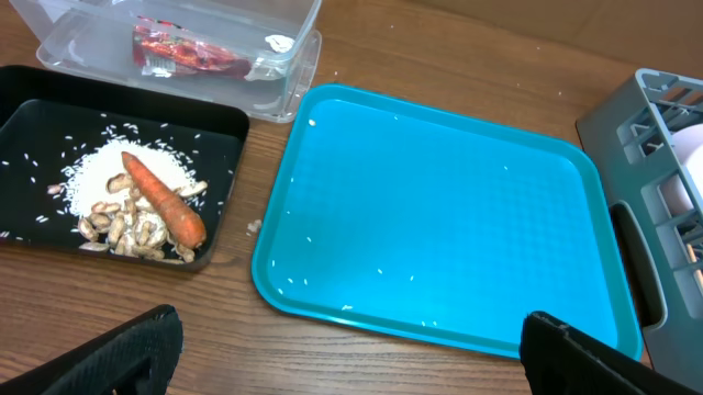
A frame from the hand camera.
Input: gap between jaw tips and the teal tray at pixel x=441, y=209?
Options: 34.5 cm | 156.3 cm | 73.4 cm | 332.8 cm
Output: 34.5 cm
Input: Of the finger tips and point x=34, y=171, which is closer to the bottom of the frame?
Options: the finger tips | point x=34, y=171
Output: the finger tips
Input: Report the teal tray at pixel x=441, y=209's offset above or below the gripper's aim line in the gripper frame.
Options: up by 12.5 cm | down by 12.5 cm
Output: down by 12.5 cm
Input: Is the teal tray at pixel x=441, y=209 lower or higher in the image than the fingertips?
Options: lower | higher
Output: higher
